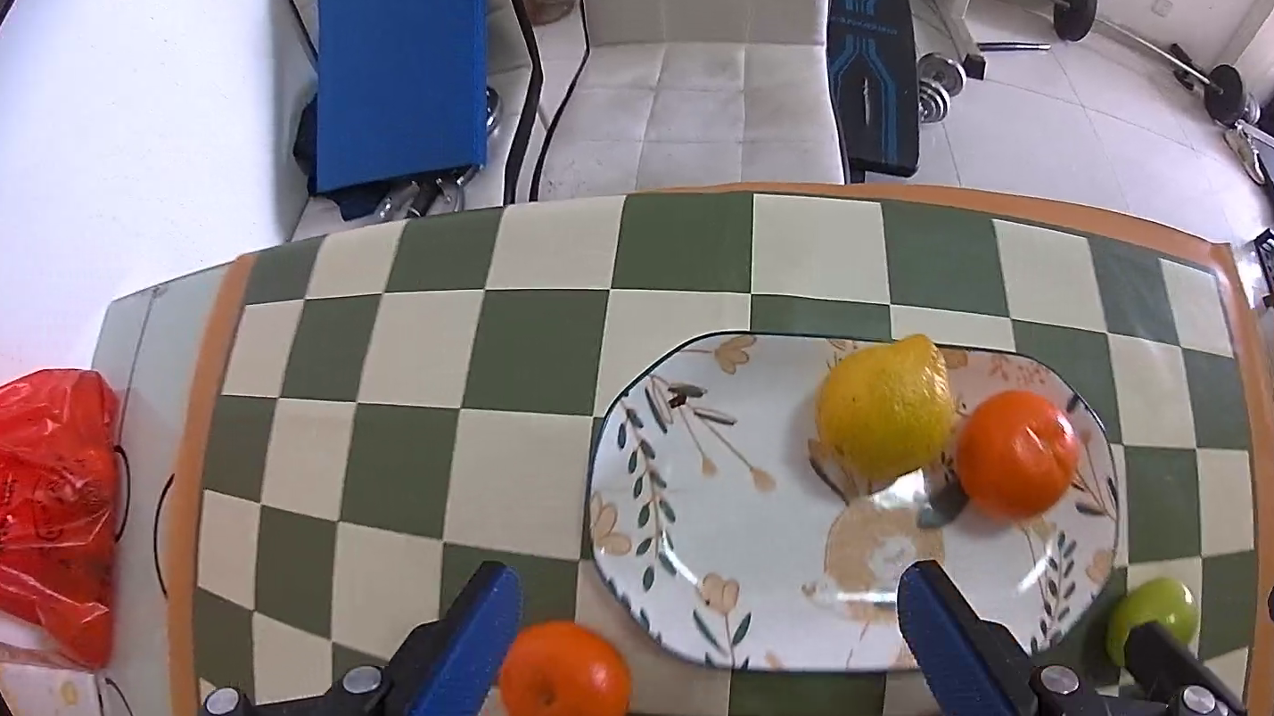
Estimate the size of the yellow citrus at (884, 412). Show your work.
True size ≈ 5.5 cm
Opposite edges: (868, 348), (901, 474)
Size in pixels = sqrt((901 - 868)^2 + (474 - 348)^2) = 130 px
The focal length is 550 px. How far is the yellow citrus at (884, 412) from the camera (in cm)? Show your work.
Depth = focal length * true size / size in pixels = 550 * 5.5 / 130 = 23.3 cm
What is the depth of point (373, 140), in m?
0.621
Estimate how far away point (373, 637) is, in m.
0.252
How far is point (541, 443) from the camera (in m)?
0.278
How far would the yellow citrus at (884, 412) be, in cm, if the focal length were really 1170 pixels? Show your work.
Depth = focal length * true size / size in pixels = 1170 * 5.5 / 130 = 49.5 cm
